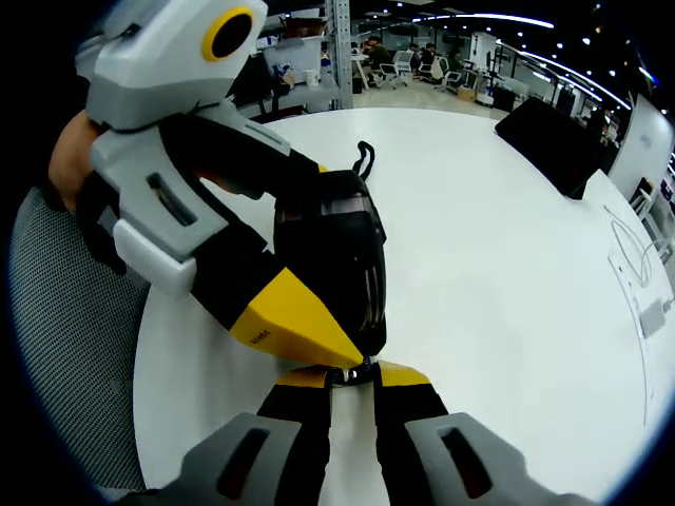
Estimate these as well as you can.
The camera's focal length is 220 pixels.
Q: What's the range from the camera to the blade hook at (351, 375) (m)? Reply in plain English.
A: 0.112 m.
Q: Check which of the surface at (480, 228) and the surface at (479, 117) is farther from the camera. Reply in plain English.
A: I think the surface at (479, 117).
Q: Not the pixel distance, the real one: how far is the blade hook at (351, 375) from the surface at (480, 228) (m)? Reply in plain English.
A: Straight line: 0.171 m.
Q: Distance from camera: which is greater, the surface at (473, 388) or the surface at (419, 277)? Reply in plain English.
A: That's the surface at (419, 277).
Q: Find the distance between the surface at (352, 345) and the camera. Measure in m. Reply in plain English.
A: The surface at (352, 345) sits about 0.080 m away.
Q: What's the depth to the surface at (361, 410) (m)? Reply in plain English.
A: Roughly 0.108 m.
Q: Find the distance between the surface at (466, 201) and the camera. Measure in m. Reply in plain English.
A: 0.206 m from the camera.
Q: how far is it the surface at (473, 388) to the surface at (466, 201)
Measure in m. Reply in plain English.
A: Roughly 0.179 m.
